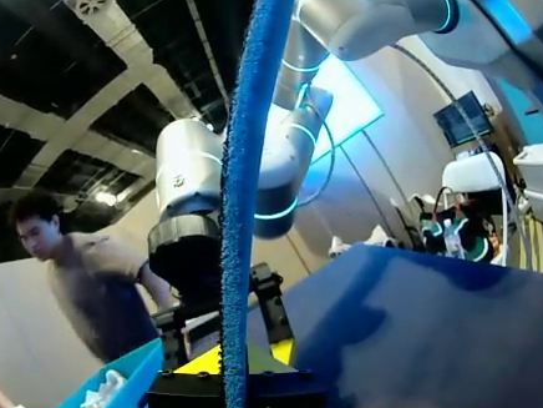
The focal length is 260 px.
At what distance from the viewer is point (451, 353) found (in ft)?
0.74

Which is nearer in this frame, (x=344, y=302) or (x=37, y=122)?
(x=344, y=302)

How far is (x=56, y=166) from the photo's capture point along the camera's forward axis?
391.5 cm

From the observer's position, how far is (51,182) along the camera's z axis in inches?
159.93

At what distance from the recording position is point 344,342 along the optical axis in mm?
404

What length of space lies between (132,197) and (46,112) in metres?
3.79

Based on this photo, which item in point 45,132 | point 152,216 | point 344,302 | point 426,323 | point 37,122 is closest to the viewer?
point 426,323

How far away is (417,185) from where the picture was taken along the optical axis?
2035 mm

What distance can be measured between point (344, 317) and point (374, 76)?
229.0 cm

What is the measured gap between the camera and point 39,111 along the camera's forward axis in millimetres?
2790

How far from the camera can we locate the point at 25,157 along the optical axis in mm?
3091

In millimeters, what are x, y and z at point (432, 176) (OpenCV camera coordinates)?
(1437, -293, 2030)

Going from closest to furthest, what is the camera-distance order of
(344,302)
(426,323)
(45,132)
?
(426,323) → (344,302) → (45,132)

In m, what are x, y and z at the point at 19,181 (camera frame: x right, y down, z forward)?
(-4.645, -0.678, 3.253)

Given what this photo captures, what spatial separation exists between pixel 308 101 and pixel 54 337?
2296 millimetres

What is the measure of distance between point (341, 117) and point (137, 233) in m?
2.15

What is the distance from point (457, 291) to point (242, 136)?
435 mm

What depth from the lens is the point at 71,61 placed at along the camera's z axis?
2696mm

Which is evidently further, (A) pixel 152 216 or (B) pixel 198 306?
(A) pixel 152 216

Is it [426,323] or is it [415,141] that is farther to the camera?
[415,141]

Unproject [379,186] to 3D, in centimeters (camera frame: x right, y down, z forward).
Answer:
(88.7, -16.5, 205.0)

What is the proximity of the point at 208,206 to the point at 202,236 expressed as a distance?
89mm

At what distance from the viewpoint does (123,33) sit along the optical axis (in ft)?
9.95
